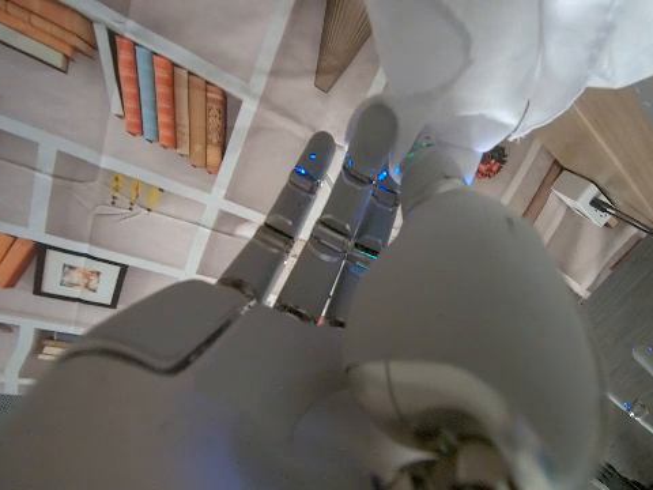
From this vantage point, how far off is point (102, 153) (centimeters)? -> 41.0 cm
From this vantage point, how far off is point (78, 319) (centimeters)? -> 52.2 cm
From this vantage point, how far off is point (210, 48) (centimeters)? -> 37.7 cm
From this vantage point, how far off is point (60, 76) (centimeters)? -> 36.5 cm
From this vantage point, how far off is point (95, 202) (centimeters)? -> 43.7 cm
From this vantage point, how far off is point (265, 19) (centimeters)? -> 37.4 cm
